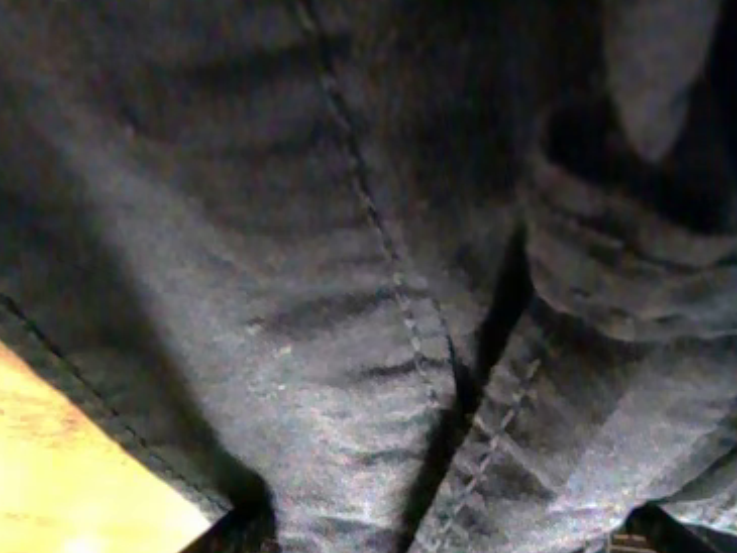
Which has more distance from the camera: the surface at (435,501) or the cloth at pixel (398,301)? surface at (435,501)
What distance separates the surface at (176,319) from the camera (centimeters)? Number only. 7.1
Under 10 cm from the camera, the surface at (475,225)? Yes
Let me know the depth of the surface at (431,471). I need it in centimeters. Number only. 8.6
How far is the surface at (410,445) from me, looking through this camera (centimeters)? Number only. 8.2
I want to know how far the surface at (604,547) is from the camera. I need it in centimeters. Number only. 9.5
